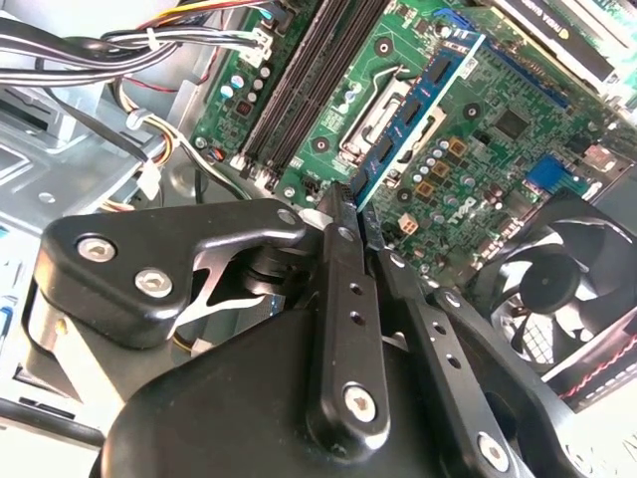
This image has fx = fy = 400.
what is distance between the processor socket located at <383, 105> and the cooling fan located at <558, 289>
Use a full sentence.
The processor socket located at <383, 105> and the cooling fan located at <558, 289> are 15.2 centimeters apart.
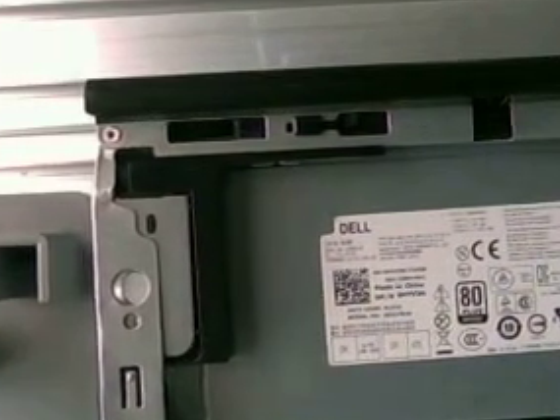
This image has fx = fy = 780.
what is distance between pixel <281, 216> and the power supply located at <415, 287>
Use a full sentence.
Pixel <281, 216> and the power supply located at <415, 287> are 4.3 centimeters apart.
